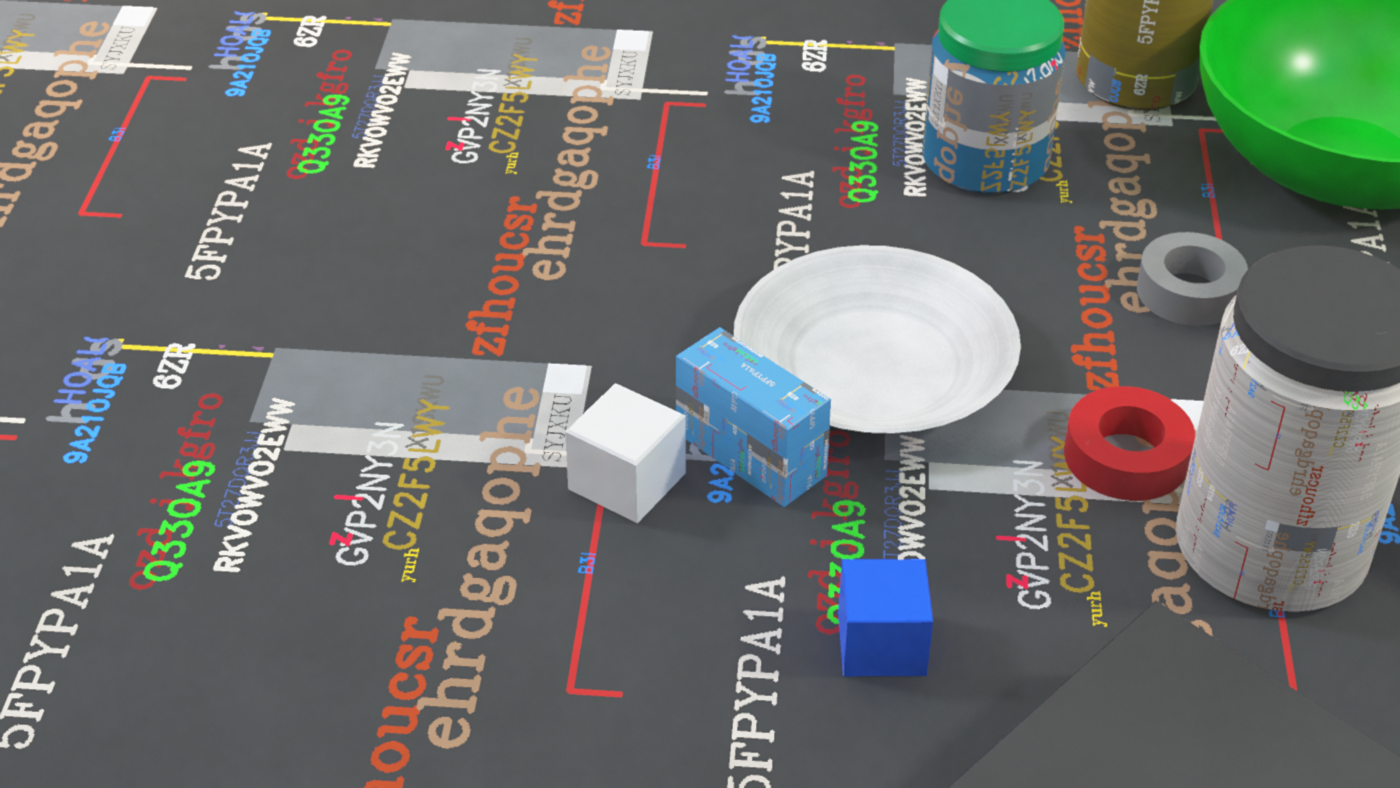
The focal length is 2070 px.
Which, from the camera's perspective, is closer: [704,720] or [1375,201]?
[704,720]

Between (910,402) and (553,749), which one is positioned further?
(910,402)

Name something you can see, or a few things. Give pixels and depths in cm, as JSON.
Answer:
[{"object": "cube", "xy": [626, 452], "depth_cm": 95.4}]

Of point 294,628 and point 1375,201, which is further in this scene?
point 1375,201

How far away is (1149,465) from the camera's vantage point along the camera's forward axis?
979 mm

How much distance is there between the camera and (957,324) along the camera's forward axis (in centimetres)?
106.9

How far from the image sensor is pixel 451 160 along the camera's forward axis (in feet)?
3.90

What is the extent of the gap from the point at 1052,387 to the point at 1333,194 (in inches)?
8.06

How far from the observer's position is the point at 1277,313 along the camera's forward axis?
2.821 ft

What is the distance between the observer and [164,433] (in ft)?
3.35

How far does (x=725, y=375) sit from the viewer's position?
0.98m

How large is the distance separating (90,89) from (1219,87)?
2.159ft

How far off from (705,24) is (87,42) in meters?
0.38

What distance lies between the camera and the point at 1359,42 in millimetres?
1227

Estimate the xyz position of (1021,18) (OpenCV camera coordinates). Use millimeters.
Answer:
(174, -203, 1122)

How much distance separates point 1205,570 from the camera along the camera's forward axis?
3.082 feet

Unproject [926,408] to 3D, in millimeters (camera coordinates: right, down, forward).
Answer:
(112, 7, 1028)

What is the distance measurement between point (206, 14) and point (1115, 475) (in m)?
0.66
